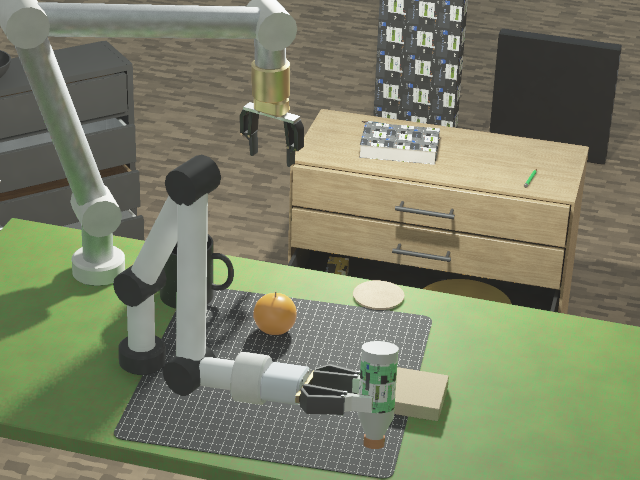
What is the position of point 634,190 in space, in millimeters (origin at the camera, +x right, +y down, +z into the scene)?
(923, -145, 4729)

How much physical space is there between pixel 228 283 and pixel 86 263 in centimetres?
24.7

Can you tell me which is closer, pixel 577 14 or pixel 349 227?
pixel 349 227

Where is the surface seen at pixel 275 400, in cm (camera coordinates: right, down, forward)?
(-6.3, 22.5, 226.3)

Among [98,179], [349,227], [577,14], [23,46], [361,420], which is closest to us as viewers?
[361,420]

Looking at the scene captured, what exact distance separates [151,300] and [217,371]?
8.06 inches

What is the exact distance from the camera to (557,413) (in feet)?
7.972

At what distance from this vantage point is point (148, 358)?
8.079 feet

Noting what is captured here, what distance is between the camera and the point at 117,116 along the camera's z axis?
3.963 metres

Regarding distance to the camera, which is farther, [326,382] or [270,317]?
[270,317]

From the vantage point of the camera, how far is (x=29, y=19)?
2.422m

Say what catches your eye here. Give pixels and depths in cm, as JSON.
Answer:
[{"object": "bottle", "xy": [379, 388], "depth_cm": 222.6}, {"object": "box", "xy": [420, 393], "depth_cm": 242.1}]

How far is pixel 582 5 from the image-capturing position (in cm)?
596.1

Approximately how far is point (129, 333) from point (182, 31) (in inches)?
19.07

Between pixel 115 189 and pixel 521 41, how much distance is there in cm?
141.6

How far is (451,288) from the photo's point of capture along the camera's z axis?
148.75 inches

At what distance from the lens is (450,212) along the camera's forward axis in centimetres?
355.5

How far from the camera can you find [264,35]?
258.9 centimetres
